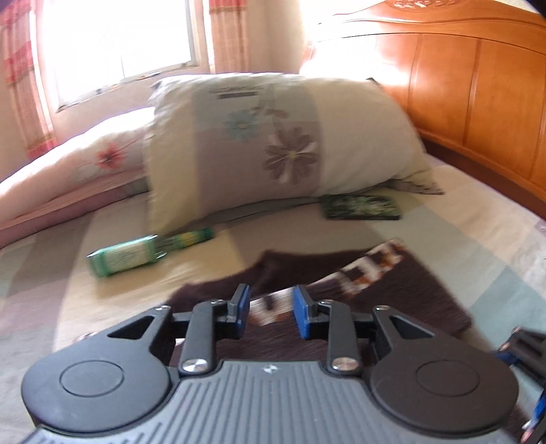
Distance of the point at (195,210) relative to the folded pink quilt at (85,164)? Report lengths in millimeters. Digits only. -> 356
Distance of the point at (424,131) from the lens? Report lengths in millimeters. Digits only. -> 739
Which of the folded pink quilt at (85,164) or the point at (295,69) is the shorter distance from the camera? -> folded pink quilt at (85,164)
In this image, which is closer: the point at (386,212) or the point at (96,358)? -> point at (96,358)
Let me know whether the point at (407,151) is farther from the camera than 800 mm. Reply YES or NO. -> NO
Please tell me the depth of the point at (195,210) as seen from the camera. Report lengths in millimeters. Digits only. -> 453
Find the distance between the point at (233,129) and the camera. Report lengths in millimeters. Digits only. -> 432
